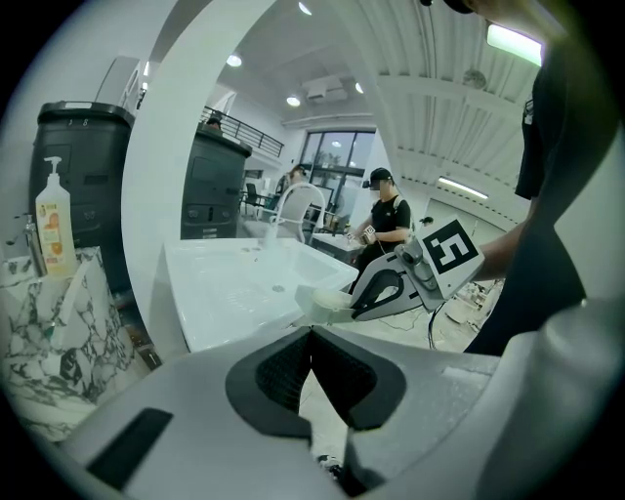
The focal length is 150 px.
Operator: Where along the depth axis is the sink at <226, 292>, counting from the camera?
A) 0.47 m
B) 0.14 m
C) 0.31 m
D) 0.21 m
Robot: C)
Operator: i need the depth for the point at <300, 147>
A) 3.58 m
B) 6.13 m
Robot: B)
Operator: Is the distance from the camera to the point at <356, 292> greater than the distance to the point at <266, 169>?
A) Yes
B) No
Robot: B)
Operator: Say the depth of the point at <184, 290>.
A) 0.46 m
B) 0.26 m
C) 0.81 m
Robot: B)
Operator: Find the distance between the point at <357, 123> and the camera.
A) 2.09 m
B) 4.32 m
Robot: B)
